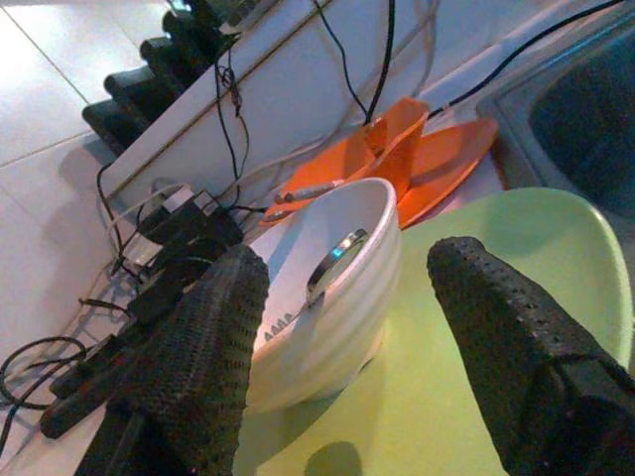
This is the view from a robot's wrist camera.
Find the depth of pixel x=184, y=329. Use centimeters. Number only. 6.9
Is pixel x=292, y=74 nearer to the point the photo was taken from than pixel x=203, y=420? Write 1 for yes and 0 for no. 0
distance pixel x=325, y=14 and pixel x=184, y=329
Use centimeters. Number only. 52.3
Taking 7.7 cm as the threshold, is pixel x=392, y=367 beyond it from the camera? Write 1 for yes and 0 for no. 1
